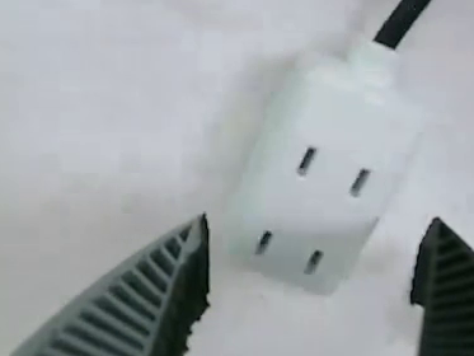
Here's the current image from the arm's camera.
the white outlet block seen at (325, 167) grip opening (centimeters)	3
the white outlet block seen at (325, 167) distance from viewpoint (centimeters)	12
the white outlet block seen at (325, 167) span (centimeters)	6
